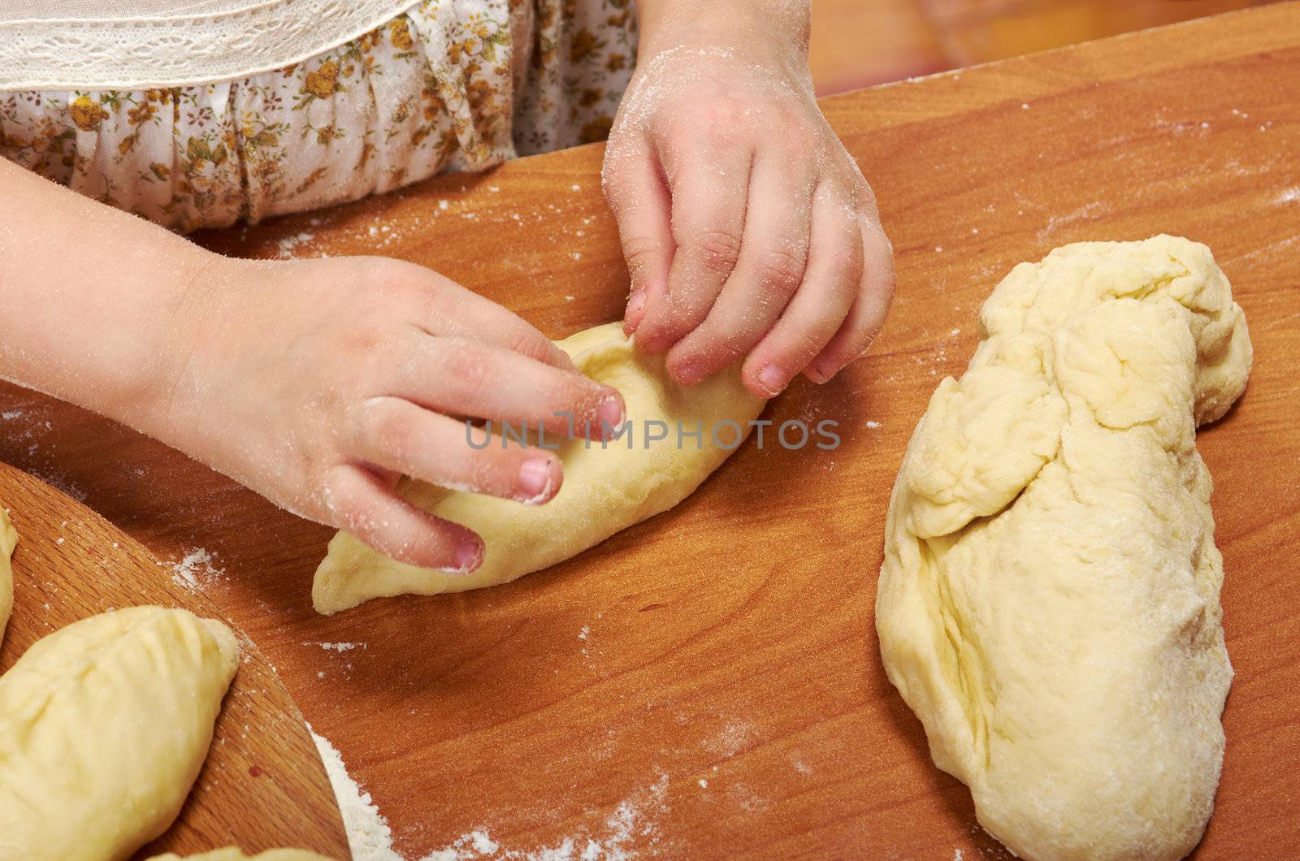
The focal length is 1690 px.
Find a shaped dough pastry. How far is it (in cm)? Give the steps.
Position in the image: (585, 482)
Opposite edges: (320, 612), (741, 385)
Size in pixels = √((741 − 320)² + (612 − 385)²) = 478 px
True size ≈ 12.5 cm
Depth = focal length × true size / size in pixels = 1690 × 12.5 / 478 = 44.2 cm
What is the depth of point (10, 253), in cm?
41.6
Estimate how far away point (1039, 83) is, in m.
0.54
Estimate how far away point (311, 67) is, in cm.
48.3
